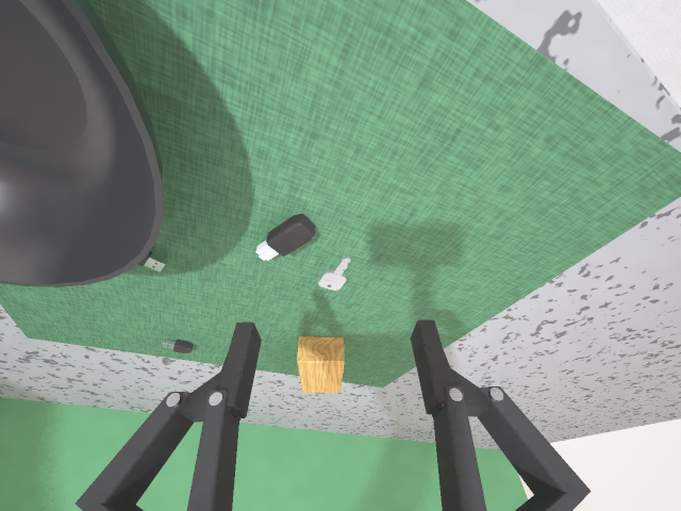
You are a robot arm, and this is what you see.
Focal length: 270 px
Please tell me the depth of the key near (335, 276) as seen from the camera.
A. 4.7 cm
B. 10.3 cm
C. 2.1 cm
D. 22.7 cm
D. 22.7 cm
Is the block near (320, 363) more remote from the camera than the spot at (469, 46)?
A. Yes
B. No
A. Yes
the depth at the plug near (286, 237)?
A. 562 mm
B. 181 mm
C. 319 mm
B. 181 mm
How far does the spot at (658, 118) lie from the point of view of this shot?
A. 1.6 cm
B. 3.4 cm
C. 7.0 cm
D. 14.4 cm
D. 14.4 cm
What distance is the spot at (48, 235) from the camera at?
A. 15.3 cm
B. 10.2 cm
A. 15.3 cm
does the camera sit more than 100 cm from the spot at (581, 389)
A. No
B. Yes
A. No
